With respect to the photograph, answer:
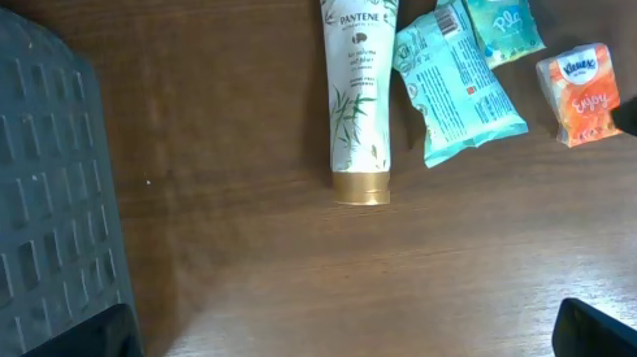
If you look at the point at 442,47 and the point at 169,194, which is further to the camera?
the point at 169,194

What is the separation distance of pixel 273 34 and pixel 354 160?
0.434 ft

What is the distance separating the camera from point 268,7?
358 millimetres

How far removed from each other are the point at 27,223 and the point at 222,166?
0.511 feet

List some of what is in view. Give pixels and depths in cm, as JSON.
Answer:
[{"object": "small teal Kleenex pack", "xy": [502, 11], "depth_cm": 31.3}, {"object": "grey slatted basket", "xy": [11, 175], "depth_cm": 24.6}, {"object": "white Pantene tube", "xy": [359, 69], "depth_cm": 31.9}, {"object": "orange Kleenex tissue pack", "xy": [581, 95], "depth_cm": 32.3}, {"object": "teal wipes pack", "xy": [458, 78], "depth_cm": 31.8}]

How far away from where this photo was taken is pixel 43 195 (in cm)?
27.4

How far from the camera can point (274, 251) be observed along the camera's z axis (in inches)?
15.42

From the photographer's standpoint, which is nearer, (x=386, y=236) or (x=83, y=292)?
(x=83, y=292)

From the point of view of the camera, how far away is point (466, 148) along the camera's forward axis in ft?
1.197

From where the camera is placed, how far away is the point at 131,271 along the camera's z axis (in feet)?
1.325

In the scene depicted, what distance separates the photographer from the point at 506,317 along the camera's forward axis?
388 mm

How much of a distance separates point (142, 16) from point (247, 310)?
10.92 inches

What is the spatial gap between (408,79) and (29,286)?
0.941 feet

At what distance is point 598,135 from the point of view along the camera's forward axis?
32.8 centimetres

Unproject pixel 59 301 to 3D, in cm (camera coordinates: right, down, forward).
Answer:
(-16.5, 7.9, 28.0)

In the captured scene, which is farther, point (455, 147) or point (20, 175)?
point (455, 147)

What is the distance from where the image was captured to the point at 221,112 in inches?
14.75

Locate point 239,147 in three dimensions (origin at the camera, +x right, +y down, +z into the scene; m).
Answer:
(-0.069, -0.028, 0.379)
